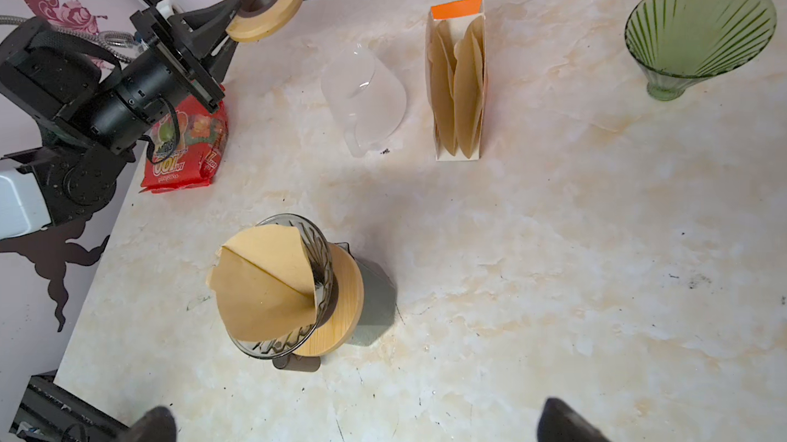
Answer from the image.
The distance from the fingertips to the tan paper coffee filter seen at (262, 284) is twenty-four centimetres.
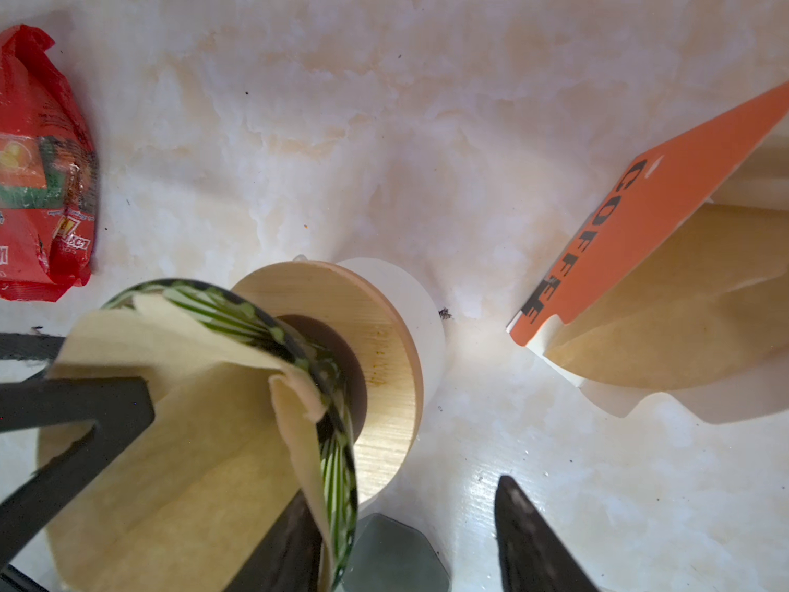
The distance from the fingertips to the brown paper coffee filter seen at (770, 253) is twelve centimetres.
